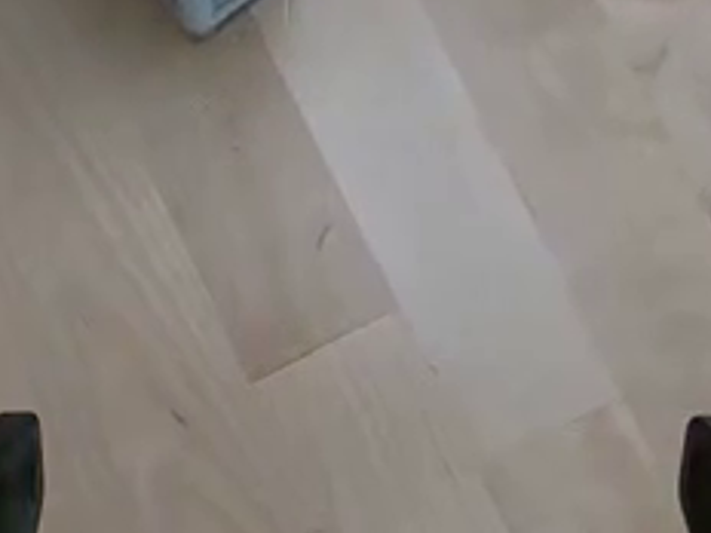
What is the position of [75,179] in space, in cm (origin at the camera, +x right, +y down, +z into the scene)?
(-8.2, -2.5, 28.3)

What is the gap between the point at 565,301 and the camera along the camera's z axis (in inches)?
11.56

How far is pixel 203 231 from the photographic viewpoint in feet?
0.937

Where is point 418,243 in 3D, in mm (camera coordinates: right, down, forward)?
(17, -7, 291)

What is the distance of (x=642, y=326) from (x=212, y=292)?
12.5cm

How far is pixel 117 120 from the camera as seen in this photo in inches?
11.25

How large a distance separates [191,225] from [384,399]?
75mm

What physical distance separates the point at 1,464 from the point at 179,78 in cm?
21.4

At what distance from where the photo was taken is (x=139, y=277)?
11.15 inches

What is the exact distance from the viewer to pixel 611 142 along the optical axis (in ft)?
0.978

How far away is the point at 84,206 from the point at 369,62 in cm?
9.3

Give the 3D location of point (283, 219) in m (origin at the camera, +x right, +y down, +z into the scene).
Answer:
(-0.022, -0.014, 0.288)

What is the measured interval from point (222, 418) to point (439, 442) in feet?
0.206

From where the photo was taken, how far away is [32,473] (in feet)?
0.326

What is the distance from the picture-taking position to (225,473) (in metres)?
0.281

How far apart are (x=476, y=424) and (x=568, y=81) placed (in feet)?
0.341

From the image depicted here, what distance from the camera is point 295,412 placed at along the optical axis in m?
0.284

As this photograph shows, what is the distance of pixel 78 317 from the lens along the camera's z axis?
0.281 meters
